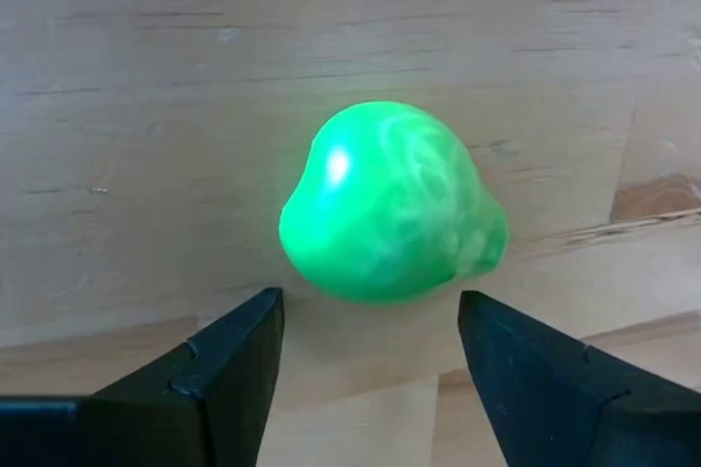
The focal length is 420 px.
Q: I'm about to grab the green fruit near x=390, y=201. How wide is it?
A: The green fruit near x=390, y=201: about 4.5 cm.
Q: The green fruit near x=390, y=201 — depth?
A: Roughly 7.9 cm.
